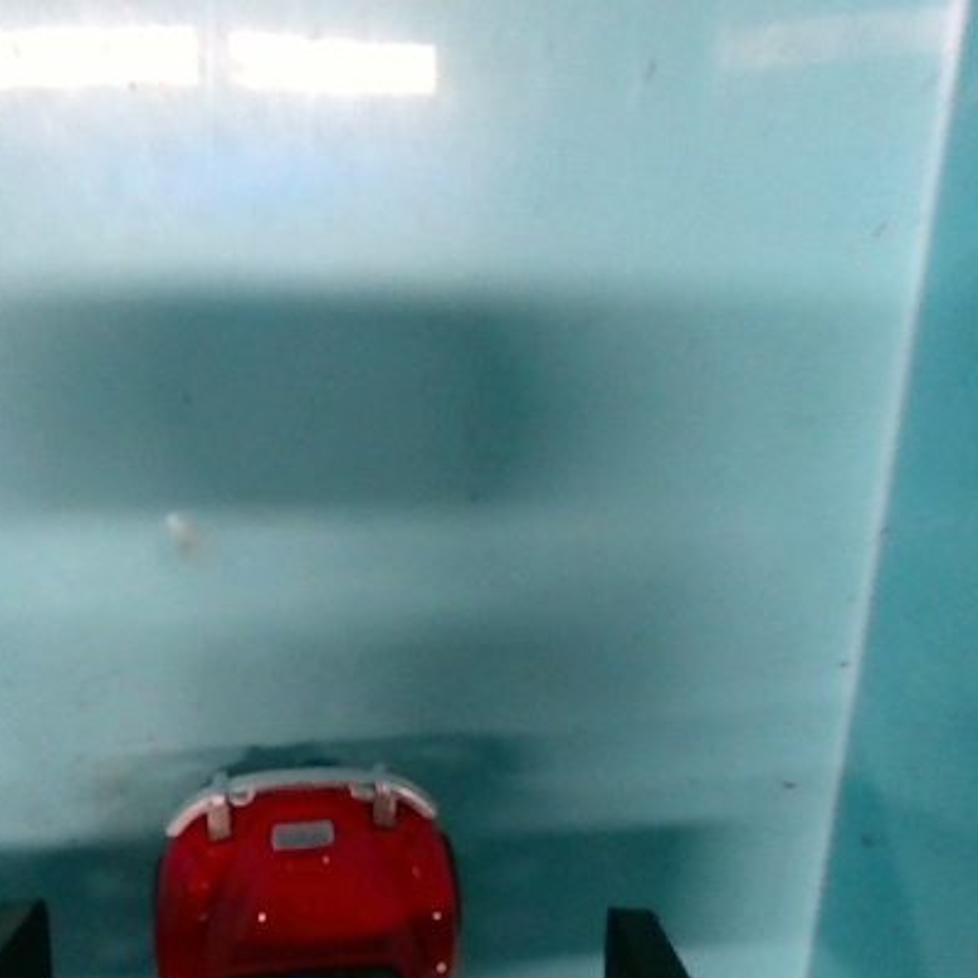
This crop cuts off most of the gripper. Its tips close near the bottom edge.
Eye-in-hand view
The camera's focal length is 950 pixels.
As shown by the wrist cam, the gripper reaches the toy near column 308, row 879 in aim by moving up.
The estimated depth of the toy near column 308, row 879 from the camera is thirteen centimetres.
